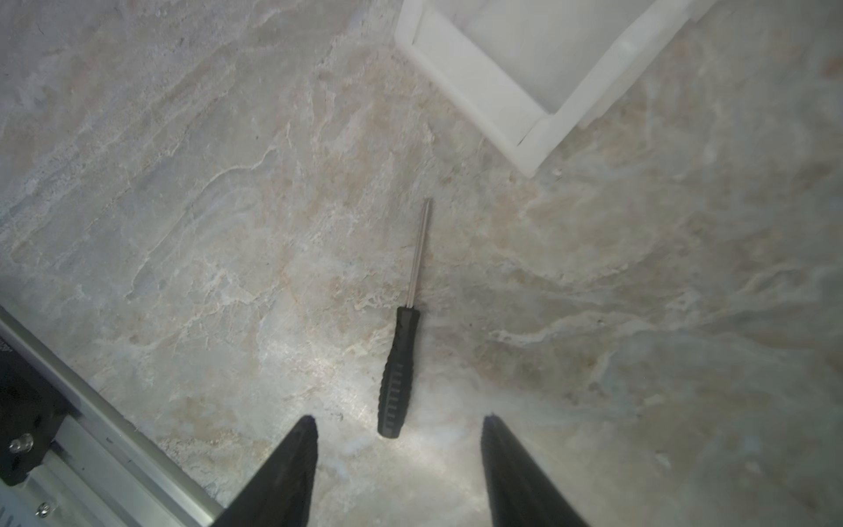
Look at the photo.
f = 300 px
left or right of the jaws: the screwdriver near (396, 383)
Left
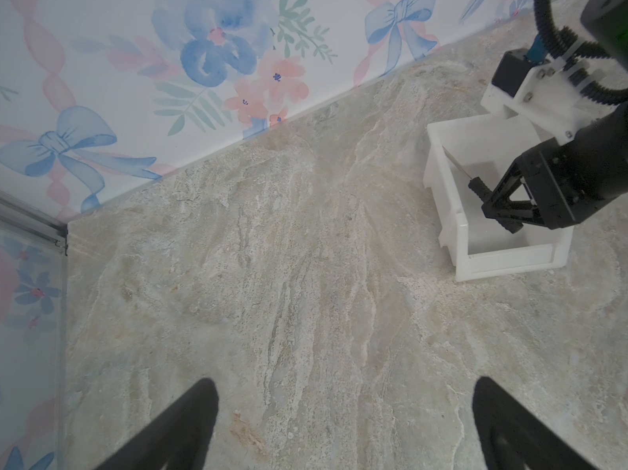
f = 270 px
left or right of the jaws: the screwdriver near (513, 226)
Right
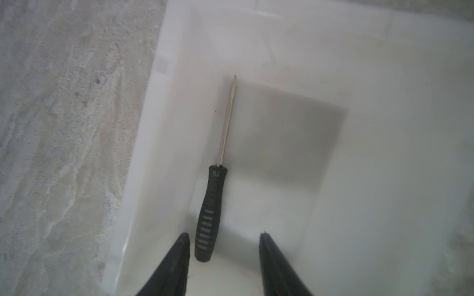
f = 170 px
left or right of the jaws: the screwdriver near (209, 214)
Left
